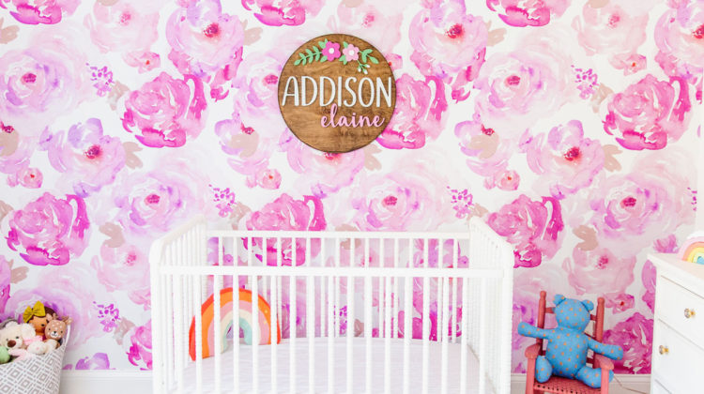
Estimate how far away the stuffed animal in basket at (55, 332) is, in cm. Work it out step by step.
Edges: (53, 318), (53, 350)
Actual size ≈ 13.2 cm
Size in pixels = 350 - 318 = 32 px
Focal length ≈ 590 px
Depth = focal length × actual size / size in pixels = 590 × 13.2 / 32 = 243.4 cm
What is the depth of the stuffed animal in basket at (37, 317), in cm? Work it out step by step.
Edges: (37, 301), (45, 337)
Actual size ≈ 15.9 cm
Size in pixels = √((45 - 37)² + (337 - 301)²) = 37 px
Depth = focal length × actual size / size in pixels = 590 × 15.9 / 37 = 253.5 cm
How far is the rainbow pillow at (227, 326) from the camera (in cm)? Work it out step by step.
Edges: (188, 331), (280, 330)
Actual size ≈ 35.5 cm
Size in pixels = √((280 - 188)² + (331 - 330)²) = 92 px
Depth = focal length × actual size / size in pixels = 590 × 35.5 / 92 = 227.7 cm
